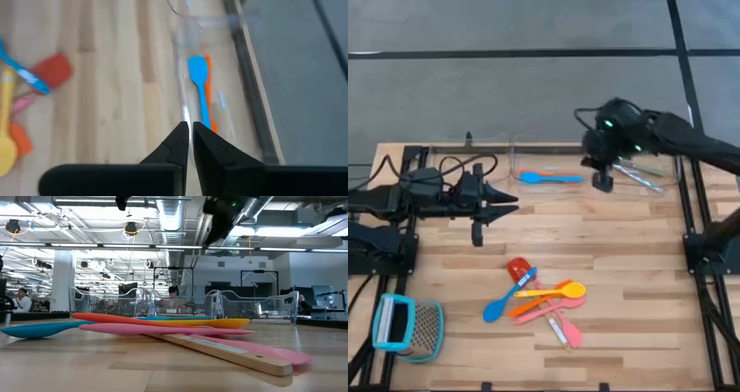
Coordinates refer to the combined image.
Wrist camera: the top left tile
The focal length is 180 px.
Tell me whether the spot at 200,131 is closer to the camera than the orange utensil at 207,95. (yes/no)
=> yes
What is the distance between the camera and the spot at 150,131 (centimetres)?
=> 34.8 cm
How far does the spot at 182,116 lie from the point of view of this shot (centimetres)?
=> 36.2 cm
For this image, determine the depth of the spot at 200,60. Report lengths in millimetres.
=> 395 mm
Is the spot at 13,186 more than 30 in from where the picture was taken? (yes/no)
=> no
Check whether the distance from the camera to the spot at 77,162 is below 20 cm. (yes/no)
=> no
